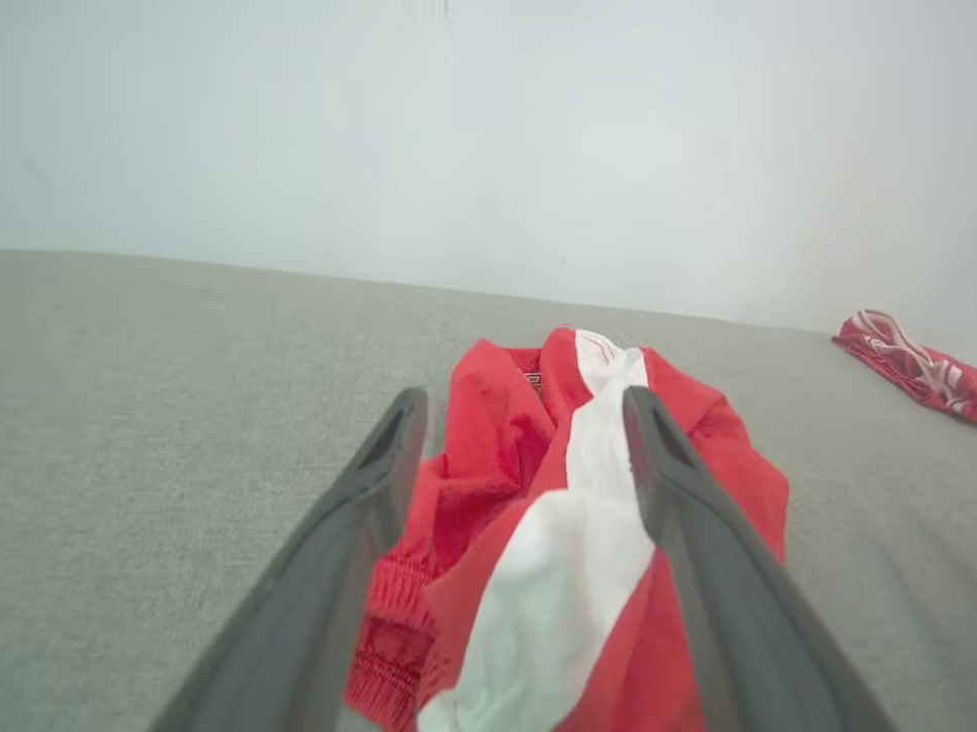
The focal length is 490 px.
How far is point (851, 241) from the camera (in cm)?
75.5
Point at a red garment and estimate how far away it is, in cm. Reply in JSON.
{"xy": [945, 384], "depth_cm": 46.1}
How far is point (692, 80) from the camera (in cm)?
59.6
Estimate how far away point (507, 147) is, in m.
0.597
